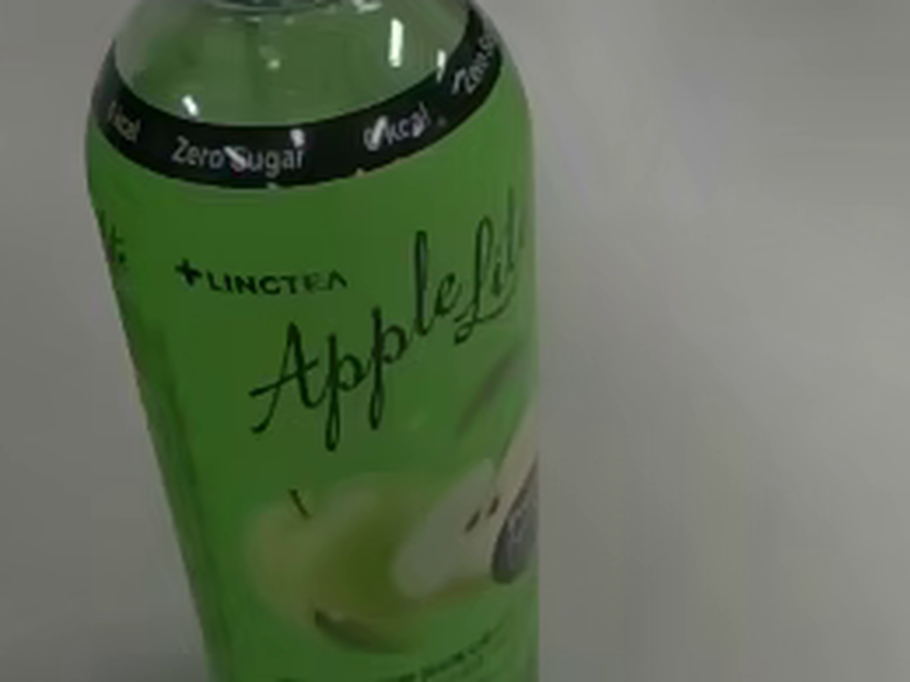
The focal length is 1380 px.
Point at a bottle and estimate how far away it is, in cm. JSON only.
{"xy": [309, 201], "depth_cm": 16.9}
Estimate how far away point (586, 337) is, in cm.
38.0
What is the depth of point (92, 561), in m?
0.32
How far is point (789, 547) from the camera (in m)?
0.32
